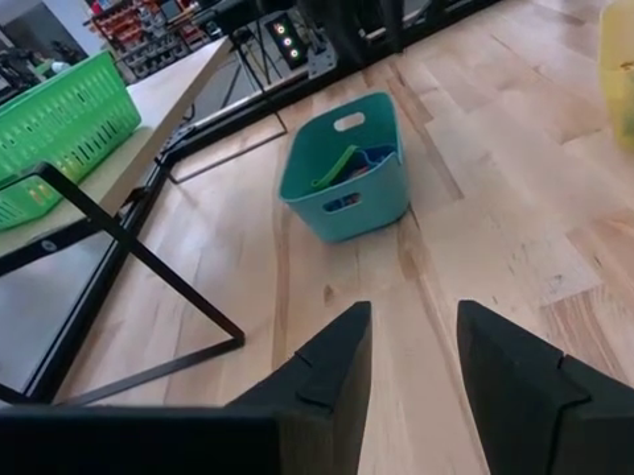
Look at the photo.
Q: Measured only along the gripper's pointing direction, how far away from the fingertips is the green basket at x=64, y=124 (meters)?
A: 0.195
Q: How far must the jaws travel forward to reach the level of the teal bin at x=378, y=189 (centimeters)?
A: 22.5
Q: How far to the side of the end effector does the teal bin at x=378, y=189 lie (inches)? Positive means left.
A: 0.4
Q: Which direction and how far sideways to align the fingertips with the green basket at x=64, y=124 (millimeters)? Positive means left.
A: 220
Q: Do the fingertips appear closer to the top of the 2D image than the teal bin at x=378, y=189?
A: no
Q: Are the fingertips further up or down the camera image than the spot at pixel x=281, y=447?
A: up
